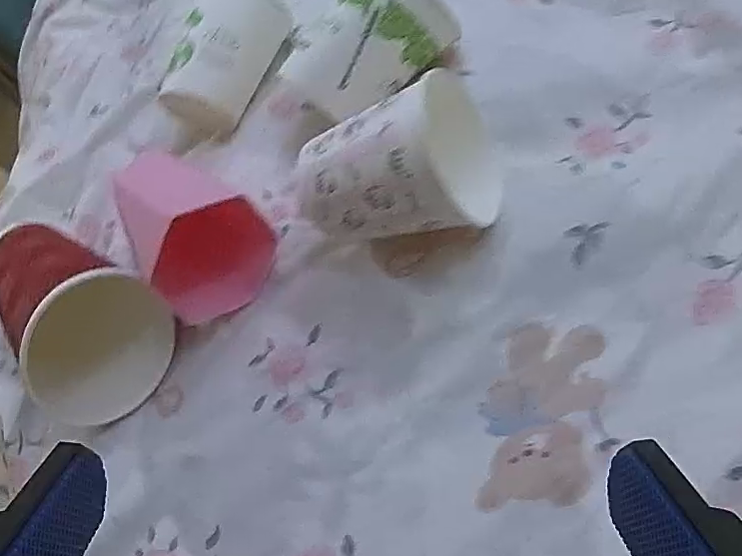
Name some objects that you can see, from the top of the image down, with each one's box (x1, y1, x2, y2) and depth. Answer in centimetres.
- white paper cup: [294, 69, 503, 241]; 22.8 cm
- pink hexagonal cup: [114, 151, 277, 325]; 27.6 cm

